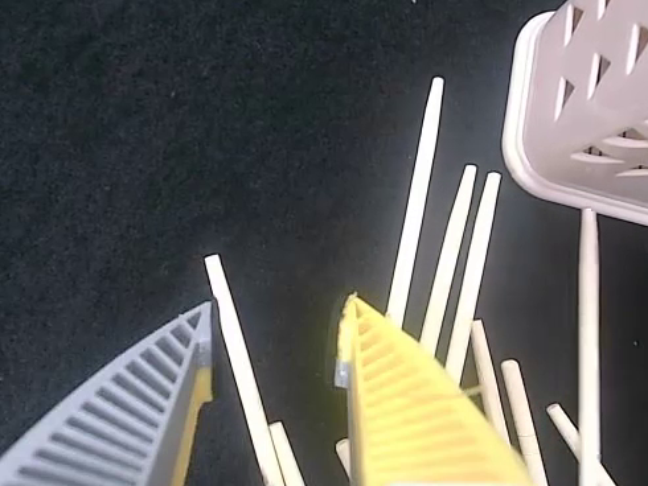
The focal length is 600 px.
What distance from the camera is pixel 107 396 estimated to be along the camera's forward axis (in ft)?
0.294

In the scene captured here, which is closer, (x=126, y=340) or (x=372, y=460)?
(x=372, y=460)

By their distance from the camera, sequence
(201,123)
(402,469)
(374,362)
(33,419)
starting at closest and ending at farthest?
(402,469) < (374,362) < (33,419) < (201,123)

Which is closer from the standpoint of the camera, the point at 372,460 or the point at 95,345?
the point at 372,460

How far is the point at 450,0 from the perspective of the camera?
0.755 ft

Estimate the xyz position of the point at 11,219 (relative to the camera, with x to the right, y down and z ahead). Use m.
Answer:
(-0.099, -0.007, 0.184)

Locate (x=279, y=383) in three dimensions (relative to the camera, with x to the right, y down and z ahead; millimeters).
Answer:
(-14, 44, 190)

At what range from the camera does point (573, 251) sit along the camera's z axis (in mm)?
219

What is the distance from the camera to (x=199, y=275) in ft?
0.630

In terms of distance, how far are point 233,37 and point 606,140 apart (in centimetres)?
12.5

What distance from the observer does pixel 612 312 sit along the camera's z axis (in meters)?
0.217

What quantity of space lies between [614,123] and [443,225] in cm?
6.2

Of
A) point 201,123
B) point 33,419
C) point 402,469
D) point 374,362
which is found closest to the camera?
point 402,469

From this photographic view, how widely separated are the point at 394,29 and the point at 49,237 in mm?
142

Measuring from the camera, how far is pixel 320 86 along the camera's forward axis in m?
0.213

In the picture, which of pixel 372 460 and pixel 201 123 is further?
pixel 201 123

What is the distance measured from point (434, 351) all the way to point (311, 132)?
85 millimetres

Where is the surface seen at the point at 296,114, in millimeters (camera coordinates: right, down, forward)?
(-9, -45, 210)

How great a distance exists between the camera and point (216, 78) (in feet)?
0.678

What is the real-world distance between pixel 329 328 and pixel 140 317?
6.1cm

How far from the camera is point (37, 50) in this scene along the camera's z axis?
19.7 cm

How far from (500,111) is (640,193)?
0.176 ft

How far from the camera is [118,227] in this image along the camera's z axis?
0.190 meters
